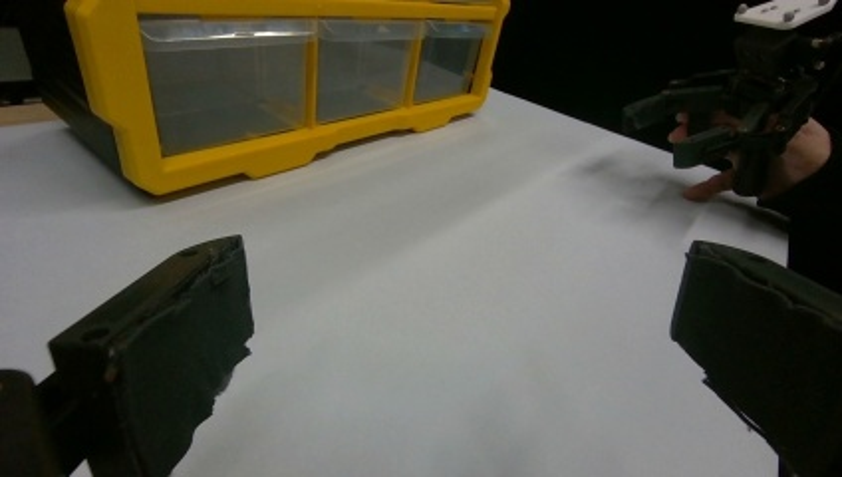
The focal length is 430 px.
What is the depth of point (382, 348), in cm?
20.8
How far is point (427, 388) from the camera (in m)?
0.195
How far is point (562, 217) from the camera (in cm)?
35.2
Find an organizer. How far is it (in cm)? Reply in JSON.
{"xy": [233, 86], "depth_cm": 28.4}
